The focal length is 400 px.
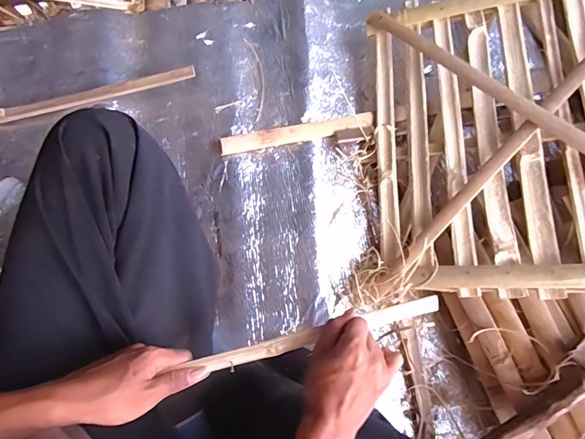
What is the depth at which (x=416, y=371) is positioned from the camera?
55.7 cm

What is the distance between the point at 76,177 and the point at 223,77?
0.354 metres

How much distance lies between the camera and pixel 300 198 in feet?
2.017

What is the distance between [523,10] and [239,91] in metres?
0.469

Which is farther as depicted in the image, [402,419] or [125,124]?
[402,419]

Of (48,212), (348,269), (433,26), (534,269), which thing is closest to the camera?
(48,212)

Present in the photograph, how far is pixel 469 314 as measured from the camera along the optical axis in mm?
558

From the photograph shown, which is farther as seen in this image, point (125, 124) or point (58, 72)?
point (58, 72)

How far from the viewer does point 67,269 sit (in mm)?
424

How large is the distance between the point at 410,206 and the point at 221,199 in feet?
0.945

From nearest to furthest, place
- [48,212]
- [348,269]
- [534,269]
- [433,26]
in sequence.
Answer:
[48,212], [534,269], [348,269], [433,26]

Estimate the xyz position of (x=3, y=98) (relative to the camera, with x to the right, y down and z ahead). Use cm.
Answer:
(-48.7, -20.4, 67.0)

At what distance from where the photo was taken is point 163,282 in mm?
448

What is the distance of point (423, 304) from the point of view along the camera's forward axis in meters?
0.460

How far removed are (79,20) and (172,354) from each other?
616 millimetres

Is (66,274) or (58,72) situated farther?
(58,72)

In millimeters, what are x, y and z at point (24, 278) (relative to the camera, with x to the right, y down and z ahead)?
(-282, 62, 418)

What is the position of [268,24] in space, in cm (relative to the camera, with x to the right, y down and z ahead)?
(-4.2, -34.8, 70.9)

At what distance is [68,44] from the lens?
0.689 metres

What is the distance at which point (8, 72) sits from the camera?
0.681m

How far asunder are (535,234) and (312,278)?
30.5cm

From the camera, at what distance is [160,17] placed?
0.723 m

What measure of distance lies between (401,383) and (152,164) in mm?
437
